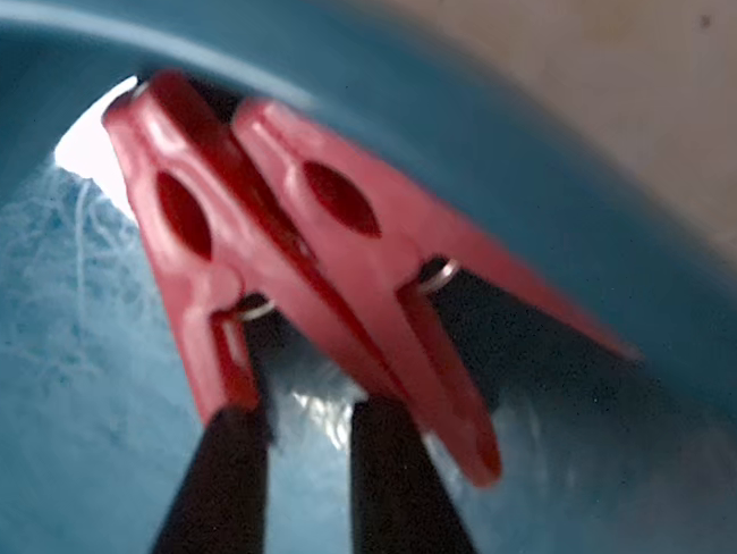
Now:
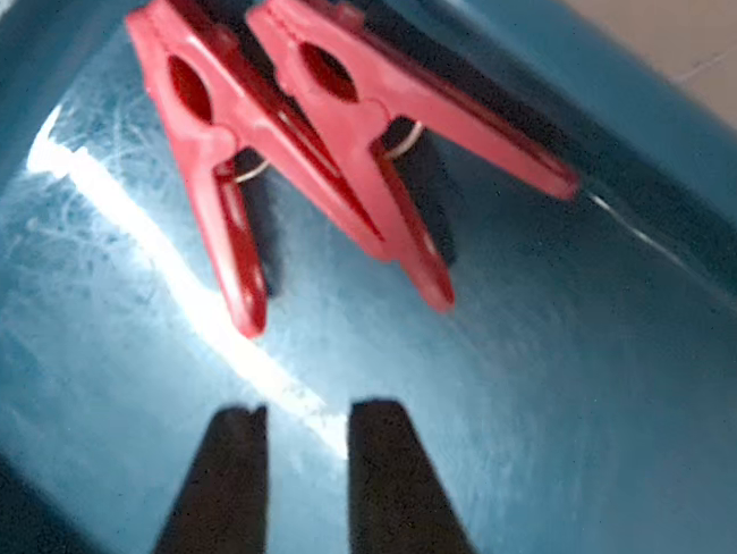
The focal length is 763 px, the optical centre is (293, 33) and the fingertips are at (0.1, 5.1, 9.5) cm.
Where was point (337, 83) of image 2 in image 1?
[356, 214]
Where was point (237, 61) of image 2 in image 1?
[243, 181]
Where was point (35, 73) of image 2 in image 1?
out of view
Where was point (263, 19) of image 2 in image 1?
[259, 134]
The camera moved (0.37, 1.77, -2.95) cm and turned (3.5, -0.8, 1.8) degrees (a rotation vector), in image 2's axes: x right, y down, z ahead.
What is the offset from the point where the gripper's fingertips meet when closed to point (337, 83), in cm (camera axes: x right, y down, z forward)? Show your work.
Match in image 1: (356, 214)
Lens distortion: small
Corrected for the turn = (356, 214) rotated by (-3.5, 0.8, -1.8) degrees = (374, 262)
Shift in y = 262 - 83 = 179 px
Pixels from centre = 262 - 33 = 229 px
Depth = (focal length * move down - pixels from centre * move ahead) / shift = (763 * 1.77 - 229 * (-2.95)) / 179 = (1350.51 - (-675.55)) / 179 = 2026.06 / 179 = 11.3 cm
Right of the camera = (x - centre x) * depth / focal length = (337 - 293) * 11.3 / 763 = 0.7 cm
Down from the camera = (y - centre y) * depth / focal length = (83 - 33) * 11.3 / 763 = 0.7 cm
Offset = (right, down, depth) - fingertips = (0.7, 0.7, 11.3) - (0.1, 5.1, 9.5) = (0.6, -4.4, 1.8) cm
Between the fingers? no
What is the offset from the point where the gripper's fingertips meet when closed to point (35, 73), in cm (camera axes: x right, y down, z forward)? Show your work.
Match in image 1: out of view, so can't triangulate
Estimated depth ≈ 13.4 cm
Right of the camera = (x - centre x) * depth / focal length = (35 - 293) * 13.4 / 763 = -4.5 cm
Down from the camera = (y - centre y) * depth / focal length = (73 - 33) * 13.4 / 763 = 0.7 cm
Offset = (right, down, depth) - fingertips = (-4.5, 0.7, 13.4) - (0.1, 5.1, 9.5) = (-4.6, -4.4, 3.9) cm
Between the fingers? no
